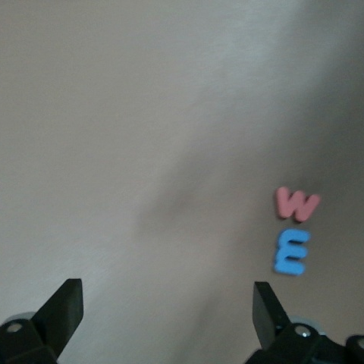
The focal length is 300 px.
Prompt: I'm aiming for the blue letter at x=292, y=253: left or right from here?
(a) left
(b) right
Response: b

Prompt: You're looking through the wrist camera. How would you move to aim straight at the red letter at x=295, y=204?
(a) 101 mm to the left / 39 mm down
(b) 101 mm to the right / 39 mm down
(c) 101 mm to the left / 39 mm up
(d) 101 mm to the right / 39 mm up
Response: d

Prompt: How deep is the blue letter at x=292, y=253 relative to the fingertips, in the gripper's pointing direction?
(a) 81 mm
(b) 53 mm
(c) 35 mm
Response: a

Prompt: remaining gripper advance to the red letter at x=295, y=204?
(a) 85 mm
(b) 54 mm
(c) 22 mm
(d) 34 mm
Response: a

